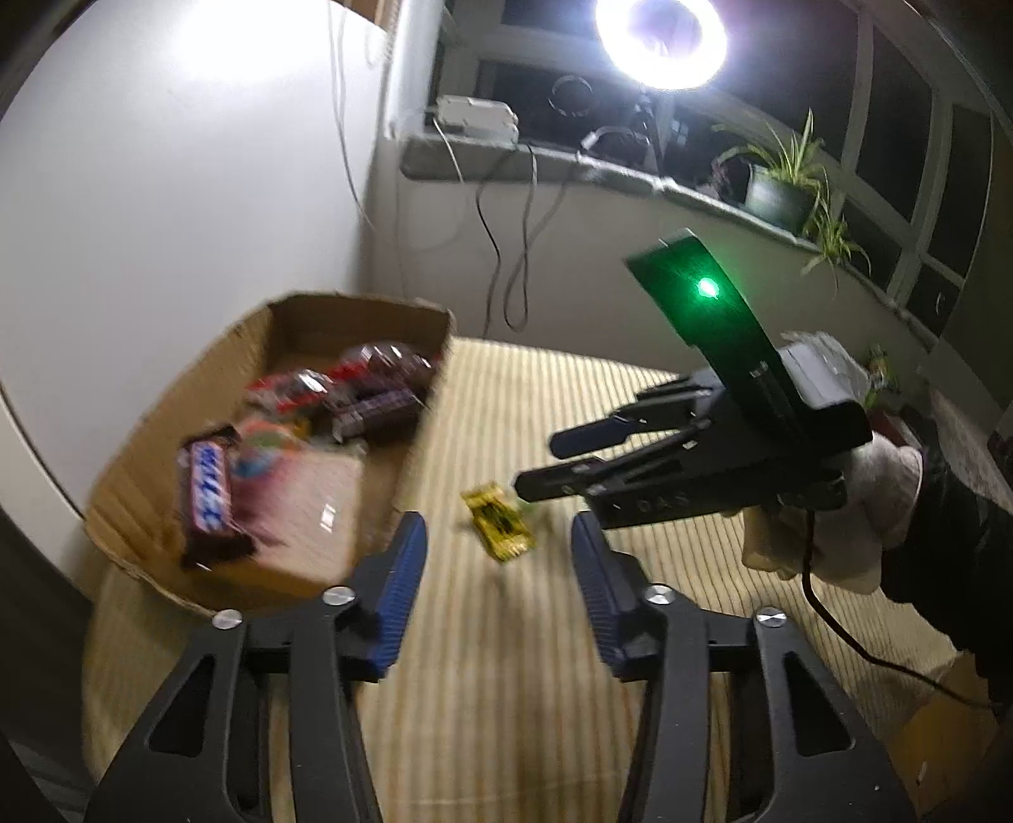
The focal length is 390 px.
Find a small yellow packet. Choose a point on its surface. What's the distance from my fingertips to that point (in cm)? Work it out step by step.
Where the fingertips would meet: pixel (498, 521), depth ≈ 13.1 cm
Small yellow packet: pixel (499, 521), depth ≈ 23.0 cm
Ahead = object depth - fingertip depth = 23.0 - 13.1 = 9.9 cm
Right of the fingertips ≈ 0.1 cm
Down from the fingertips ≈ 2.7 cm
Total distance = √(ahead² + right² + down²) = √(9.9² + 0.1² + 2.7²) = 10.3 cm
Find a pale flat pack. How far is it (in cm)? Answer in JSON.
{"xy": [316, 506], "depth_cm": 17.8}
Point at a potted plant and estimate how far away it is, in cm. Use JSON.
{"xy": [782, 189], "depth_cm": 51.9}
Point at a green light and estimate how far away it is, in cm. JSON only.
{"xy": [708, 288], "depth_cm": 11.3}
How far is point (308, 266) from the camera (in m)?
0.425
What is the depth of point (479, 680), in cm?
16.0
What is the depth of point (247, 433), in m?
0.176
